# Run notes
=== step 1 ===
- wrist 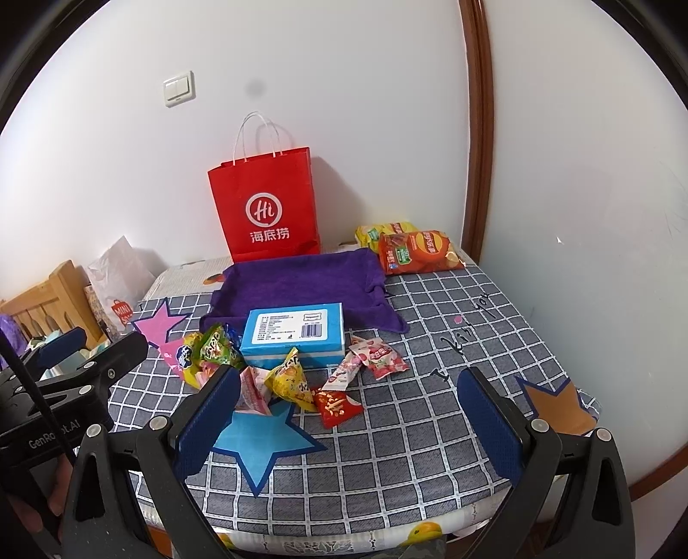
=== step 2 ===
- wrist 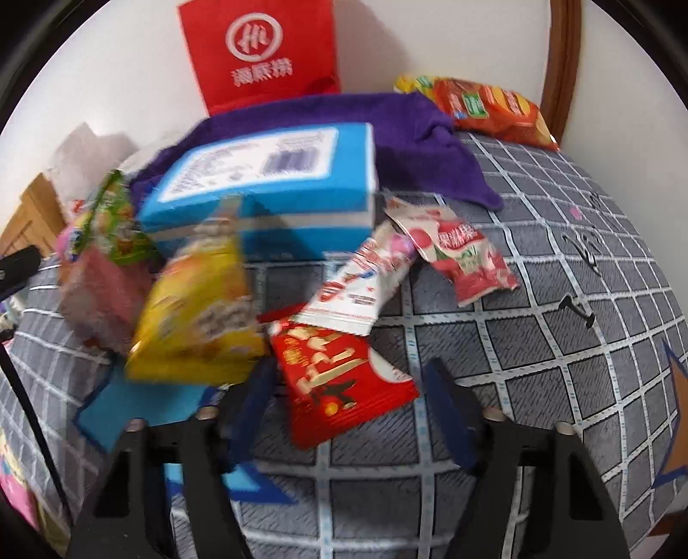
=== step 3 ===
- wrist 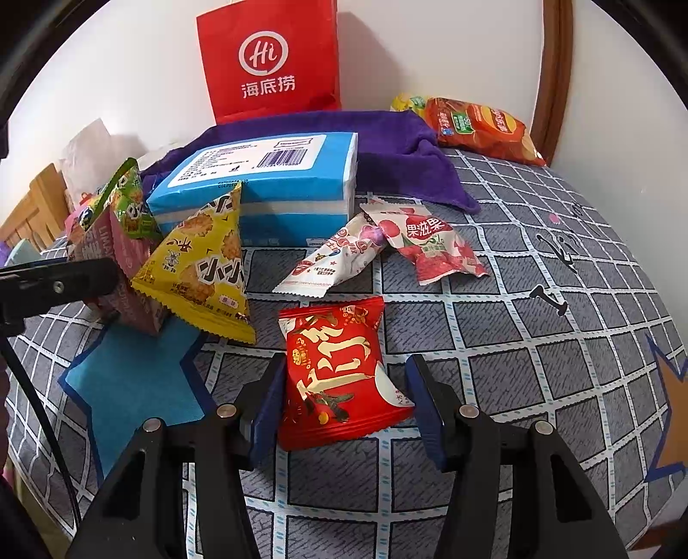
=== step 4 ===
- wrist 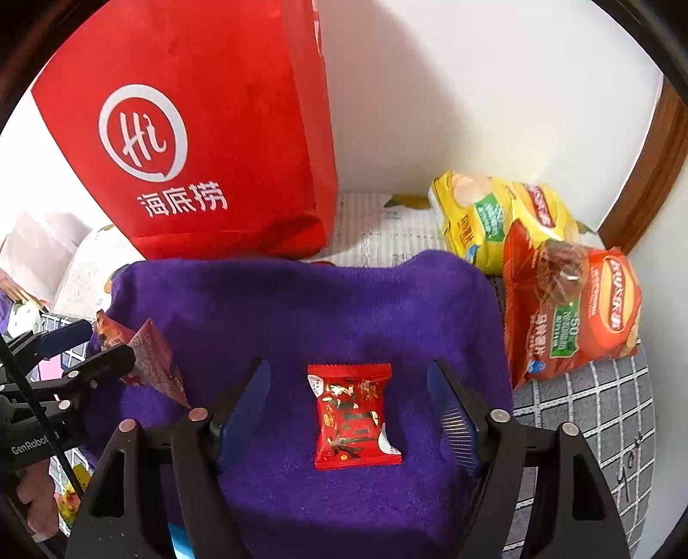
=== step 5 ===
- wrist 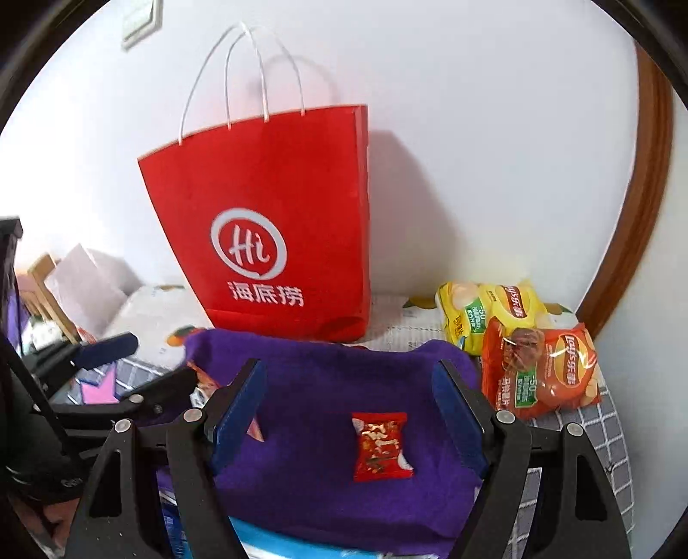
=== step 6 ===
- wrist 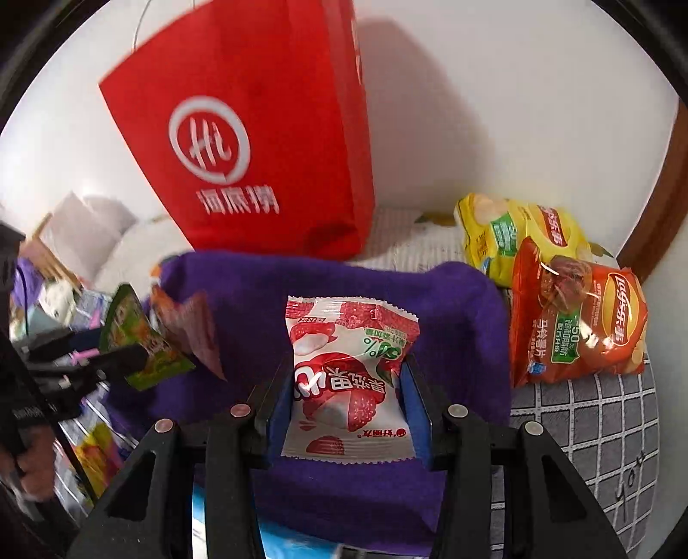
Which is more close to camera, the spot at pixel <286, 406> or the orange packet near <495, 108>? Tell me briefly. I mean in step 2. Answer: The spot at pixel <286, 406> is closer to the camera.
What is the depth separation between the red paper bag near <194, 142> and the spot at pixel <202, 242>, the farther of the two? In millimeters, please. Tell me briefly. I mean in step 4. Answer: 87 mm farther.
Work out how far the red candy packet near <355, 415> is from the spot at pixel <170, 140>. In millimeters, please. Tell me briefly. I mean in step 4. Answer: They're about 210 mm apart.
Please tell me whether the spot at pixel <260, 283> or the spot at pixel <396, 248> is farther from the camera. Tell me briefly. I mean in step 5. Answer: The spot at pixel <396, 248> is further away.
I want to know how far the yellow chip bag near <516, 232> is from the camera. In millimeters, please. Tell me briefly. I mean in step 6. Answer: About 209 mm from the camera.
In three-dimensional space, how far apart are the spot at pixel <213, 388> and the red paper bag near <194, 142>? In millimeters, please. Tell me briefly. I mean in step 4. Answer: They're about 176 mm apart.
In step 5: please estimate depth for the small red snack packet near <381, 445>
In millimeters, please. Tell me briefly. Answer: The small red snack packet near <381, 445> sits about 222 mm away.
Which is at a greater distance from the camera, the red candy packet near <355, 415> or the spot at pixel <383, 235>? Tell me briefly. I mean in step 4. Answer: The spot at pixel <383, 235> is farther.
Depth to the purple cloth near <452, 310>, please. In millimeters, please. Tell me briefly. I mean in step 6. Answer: About 202 mm.
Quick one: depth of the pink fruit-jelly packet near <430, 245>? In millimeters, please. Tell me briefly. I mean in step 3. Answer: Looks like 150 mm.
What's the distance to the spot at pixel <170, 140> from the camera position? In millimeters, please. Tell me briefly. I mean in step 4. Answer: The camera is 118 mm from the spot at pixel <170, 140>.
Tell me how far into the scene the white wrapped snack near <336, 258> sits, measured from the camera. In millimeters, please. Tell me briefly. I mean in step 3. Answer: I'd say 137 mm.
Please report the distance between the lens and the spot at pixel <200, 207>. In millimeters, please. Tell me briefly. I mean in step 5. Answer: Its depth is about 217 mm.
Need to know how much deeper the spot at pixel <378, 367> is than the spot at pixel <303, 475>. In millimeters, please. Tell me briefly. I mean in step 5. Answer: Approximately 72 mm.
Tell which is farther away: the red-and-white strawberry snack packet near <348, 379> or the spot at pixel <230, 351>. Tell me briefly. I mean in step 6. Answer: The spot at pixel <230, 351> sits farther back.
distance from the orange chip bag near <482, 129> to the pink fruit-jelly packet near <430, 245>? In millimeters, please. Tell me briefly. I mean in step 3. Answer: 291 mm
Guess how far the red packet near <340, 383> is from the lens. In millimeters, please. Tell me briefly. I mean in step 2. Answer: Looks like 103 mm.
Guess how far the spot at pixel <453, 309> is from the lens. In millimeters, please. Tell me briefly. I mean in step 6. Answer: I'd say 202 mm.
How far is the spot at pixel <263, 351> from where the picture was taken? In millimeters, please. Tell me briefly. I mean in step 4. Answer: 192 mm from the camera.
